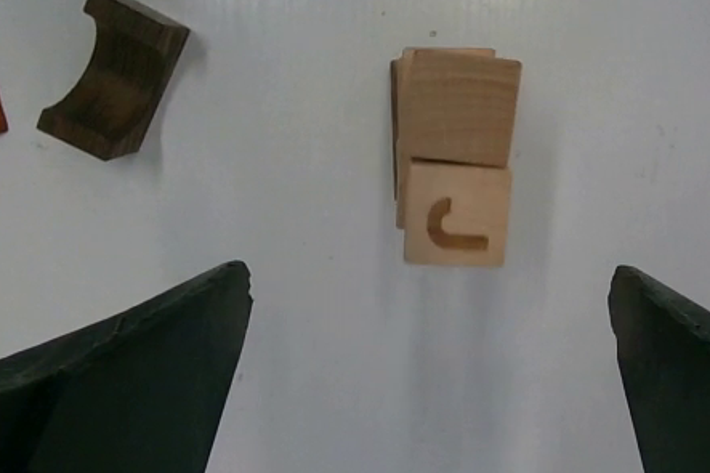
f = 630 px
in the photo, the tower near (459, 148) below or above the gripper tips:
above
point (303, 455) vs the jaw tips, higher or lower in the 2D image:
lower
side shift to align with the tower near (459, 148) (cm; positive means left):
-0.7
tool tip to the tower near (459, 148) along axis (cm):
4.3
